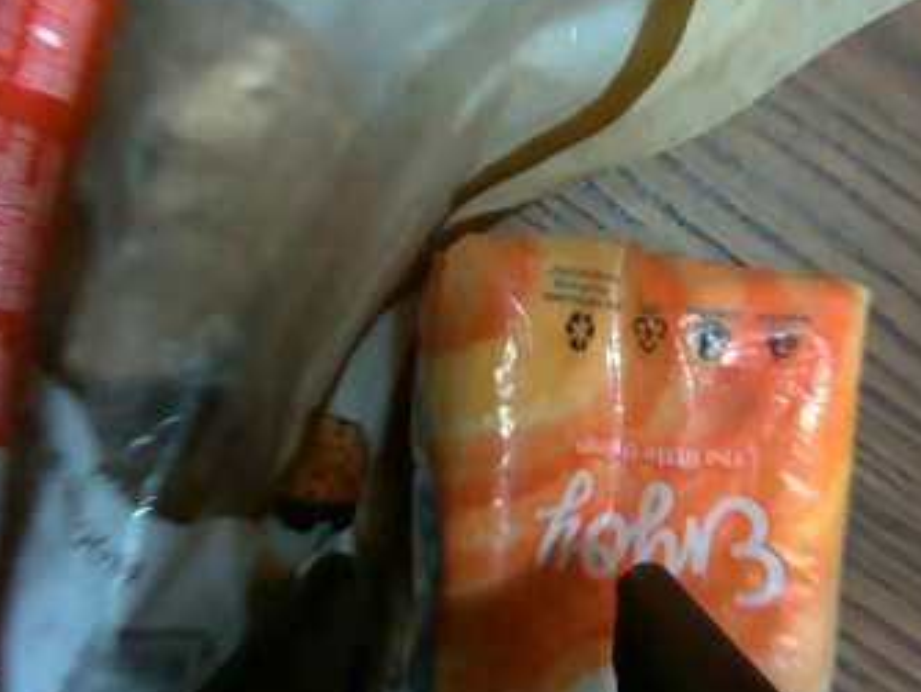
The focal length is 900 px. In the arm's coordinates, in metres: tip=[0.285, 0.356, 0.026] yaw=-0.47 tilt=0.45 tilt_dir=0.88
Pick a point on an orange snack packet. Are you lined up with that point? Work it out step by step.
Orange snack packet: at (641, 376)
Going straight down, the gripper lands at: (497, 594)
Gap right in the picture ≈ 0.016 m
Gap up in the picture ≈ 0.023 m
Picture right, in the arm's axes = (cos(yaw), sin(yaw)) = (cos(-0.47), sin(-0.47)) = (0.892, -0.453)
Picture up, in the arm's axes = (-sin(yaw), cos(yaw)) = (0.453, 0.892)
Move = gap right × picture right + gap up × picture up = 0.016 × (0.892, -0.453) + 0.023 × (0.453, 0.892) = (0.025, 0.013) m
Target = tip + move = (0.285, 0.356) + (0.025, 0.013) = (0.310, 0.369) m
Distance to move = √(0.025² + 0.013²) = 0.028 m
Lined up (within 0.02 m)? 0.028 ≥ 0.02, so no
